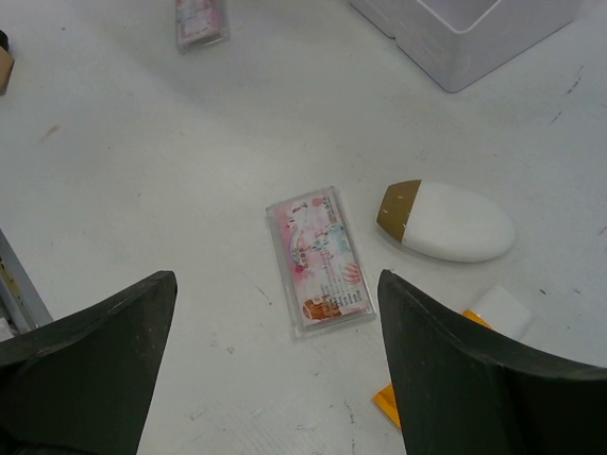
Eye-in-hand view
**what's the camera-frame offset from the pink packet near [320, 260] to the orange tube near [387, 406] (left/right, up/down, forward/back)? Give it in mm. Count left and down and forward as positive.**
-43, 97, -46

**Does the width of the pink packet fall short of 40 mm? (yes/no)**
no

